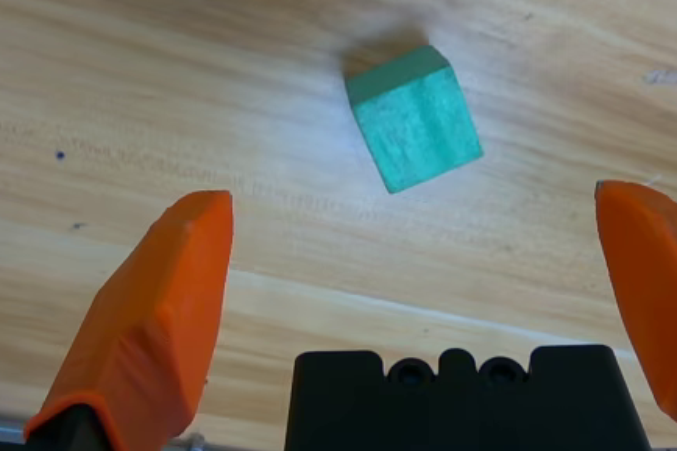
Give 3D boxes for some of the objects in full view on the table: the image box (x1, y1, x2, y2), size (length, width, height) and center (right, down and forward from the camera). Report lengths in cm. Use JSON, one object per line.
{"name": "green cube", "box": [346, 45, 482, 194], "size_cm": [4.2, 4.0, 4.1], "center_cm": [2.9, -4.6, 24.8]}

